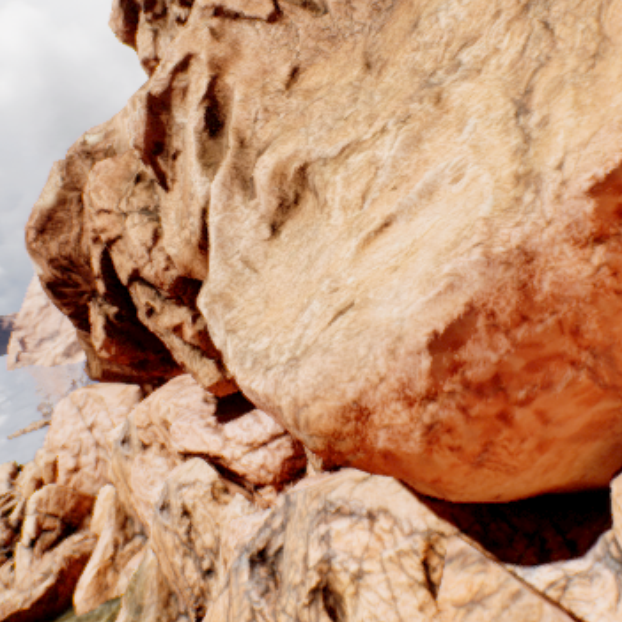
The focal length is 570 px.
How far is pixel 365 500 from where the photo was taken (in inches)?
457

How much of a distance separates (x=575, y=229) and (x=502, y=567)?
5.48 m

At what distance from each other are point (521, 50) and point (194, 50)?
7.68 m

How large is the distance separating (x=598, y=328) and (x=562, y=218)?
5.76 feet

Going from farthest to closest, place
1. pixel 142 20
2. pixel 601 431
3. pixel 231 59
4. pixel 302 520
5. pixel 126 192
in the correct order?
1. pixel 142 20
2. pixel 126 192
3. pixel 231 59
4. pixel 302 520
5. pixel 601 431

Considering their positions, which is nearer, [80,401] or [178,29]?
[178,29]

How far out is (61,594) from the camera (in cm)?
3599

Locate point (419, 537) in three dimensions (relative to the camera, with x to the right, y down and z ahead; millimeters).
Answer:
(1867, 3816, 10729)

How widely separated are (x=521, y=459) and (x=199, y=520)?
18.9m

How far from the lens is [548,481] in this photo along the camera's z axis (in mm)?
9402

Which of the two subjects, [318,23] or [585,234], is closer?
[585,234]

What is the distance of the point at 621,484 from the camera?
9.13 meters

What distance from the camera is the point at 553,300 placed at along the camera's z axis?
326 inches

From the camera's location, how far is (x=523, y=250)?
812 centimetres

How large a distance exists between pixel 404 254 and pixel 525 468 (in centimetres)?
359

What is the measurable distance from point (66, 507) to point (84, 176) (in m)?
22.9

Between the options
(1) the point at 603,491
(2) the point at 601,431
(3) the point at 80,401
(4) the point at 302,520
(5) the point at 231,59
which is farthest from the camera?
(3) the point at 80,401

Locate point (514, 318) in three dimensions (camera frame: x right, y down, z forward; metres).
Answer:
(2.88, 0.04, 8.23)

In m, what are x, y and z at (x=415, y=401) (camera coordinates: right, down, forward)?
(1.41, 1.15, 8.02)

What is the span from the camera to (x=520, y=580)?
9.55 m

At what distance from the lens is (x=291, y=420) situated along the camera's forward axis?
28.4 feet

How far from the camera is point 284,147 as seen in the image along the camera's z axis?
11186mm
